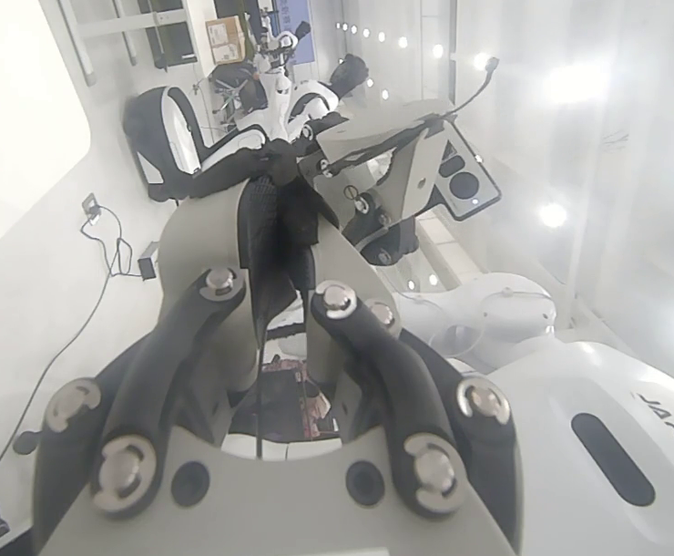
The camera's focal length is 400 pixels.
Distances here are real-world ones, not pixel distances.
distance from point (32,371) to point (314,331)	1.63 m
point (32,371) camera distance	1.34 m
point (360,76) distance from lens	2.32 m
